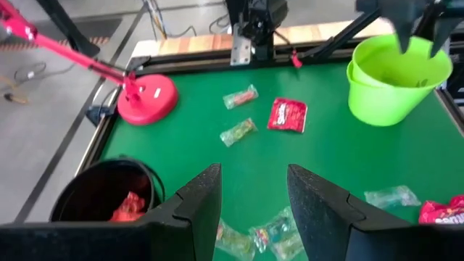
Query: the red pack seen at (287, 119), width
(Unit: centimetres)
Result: 7 centimetres
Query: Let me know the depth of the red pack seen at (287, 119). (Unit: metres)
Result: 0.49 metres
